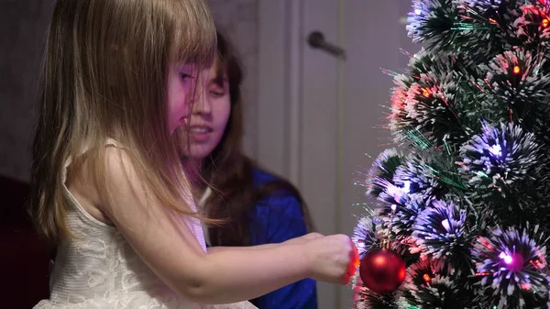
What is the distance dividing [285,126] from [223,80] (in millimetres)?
613

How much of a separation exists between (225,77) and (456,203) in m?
0.75

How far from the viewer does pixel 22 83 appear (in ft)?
7.75

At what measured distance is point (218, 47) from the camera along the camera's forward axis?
4.34 ft

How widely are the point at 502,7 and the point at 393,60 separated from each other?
1067mm

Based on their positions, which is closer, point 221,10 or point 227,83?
point 227,83

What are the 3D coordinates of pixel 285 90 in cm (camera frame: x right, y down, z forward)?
(3, -19, 190)

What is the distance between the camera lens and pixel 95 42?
0.84m

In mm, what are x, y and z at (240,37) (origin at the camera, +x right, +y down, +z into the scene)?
(-102, -347, 1939)

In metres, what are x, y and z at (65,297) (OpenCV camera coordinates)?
(-0.28, 0.19, 0.89)

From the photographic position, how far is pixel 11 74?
239 cm

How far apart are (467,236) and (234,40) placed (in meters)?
1.39

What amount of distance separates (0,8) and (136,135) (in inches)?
73.4

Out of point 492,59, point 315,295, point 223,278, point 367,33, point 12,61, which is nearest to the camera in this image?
point 492,59

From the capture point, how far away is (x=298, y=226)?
1.36 metres

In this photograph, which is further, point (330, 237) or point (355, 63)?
point (355, 63)

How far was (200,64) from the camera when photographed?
2.82 feet

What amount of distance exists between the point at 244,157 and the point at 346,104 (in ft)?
1.72

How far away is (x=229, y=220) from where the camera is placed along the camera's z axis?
1.25 m

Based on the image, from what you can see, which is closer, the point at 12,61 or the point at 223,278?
the point at 223,278

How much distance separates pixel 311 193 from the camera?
75.6 inches

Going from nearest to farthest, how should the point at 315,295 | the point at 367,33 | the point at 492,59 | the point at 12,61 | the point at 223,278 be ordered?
the point at 492,59 → the point at 223,278 → the point at 315,295 → the point at 367,33 → the point at 12,61

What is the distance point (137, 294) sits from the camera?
2.79 feet
